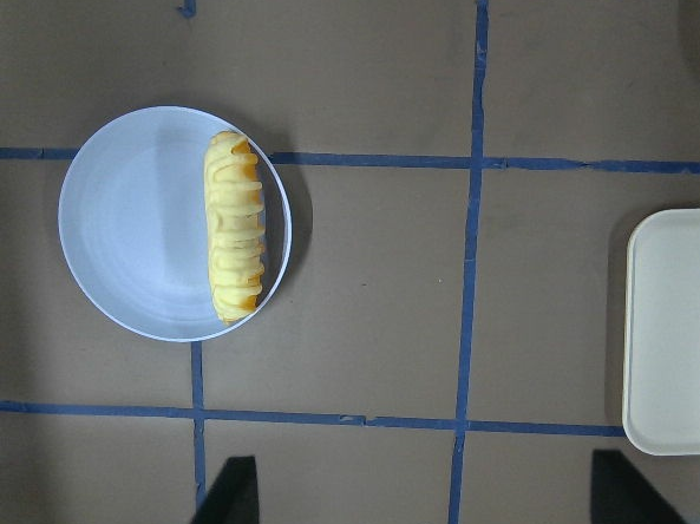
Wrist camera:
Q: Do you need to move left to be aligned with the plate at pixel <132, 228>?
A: yes
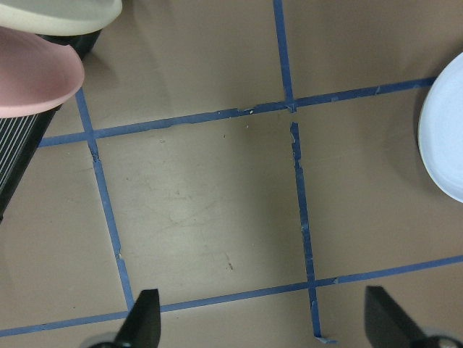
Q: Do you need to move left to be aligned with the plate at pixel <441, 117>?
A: no
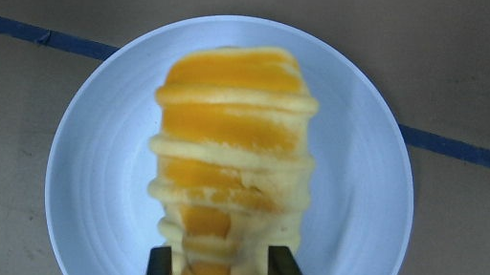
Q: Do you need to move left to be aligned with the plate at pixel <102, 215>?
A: yes
